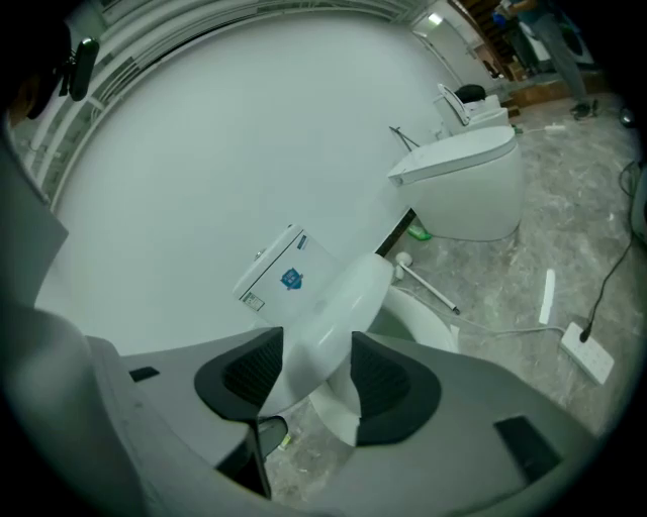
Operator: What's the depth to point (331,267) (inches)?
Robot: 21.4 in.
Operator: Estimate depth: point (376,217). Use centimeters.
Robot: 104.6 cm.
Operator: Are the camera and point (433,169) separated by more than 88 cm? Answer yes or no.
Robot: No.
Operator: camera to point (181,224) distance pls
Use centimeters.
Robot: 66.3 cm.
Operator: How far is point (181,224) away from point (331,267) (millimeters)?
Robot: 846 mm.
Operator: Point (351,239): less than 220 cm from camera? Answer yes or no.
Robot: Yes.
